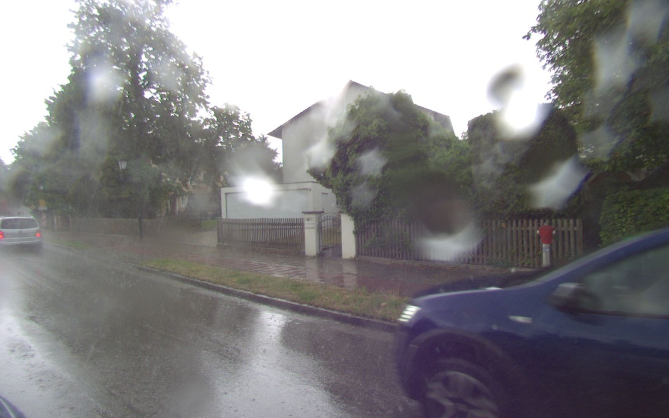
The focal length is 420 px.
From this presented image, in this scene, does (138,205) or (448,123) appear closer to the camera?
(448,123)

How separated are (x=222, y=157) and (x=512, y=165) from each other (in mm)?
25302

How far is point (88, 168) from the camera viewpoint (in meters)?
26.2

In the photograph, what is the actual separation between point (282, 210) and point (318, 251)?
1213cm

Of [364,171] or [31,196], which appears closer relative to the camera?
[364,171]

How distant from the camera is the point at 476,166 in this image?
899 centimetres

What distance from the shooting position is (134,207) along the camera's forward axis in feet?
91.3

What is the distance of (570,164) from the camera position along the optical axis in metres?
7.78

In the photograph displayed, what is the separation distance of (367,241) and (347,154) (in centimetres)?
237

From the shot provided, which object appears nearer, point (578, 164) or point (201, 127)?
point (578, 164)

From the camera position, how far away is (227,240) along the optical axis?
642 inches

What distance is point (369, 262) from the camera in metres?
10.9

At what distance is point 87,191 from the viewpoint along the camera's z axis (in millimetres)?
29276

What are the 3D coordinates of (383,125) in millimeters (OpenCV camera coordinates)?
(1270, -2101, 10730)

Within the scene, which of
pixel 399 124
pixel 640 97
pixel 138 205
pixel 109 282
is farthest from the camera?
pixel 138 205

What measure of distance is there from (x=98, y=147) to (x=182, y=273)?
1855 centimetres

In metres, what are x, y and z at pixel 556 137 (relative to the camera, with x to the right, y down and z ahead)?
(4.21, -1.31, 7.78)

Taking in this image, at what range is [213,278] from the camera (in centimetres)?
954

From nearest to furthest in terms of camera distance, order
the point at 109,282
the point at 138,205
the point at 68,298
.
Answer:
1. the point at 68,298
2. the point at 109,282
3. the point at 138,205

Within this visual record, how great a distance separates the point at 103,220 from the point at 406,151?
2467cm

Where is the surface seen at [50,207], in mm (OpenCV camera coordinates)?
(-28596, -125, 42677)

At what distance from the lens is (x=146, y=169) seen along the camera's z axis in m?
26.4

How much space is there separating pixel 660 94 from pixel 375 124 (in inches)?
231
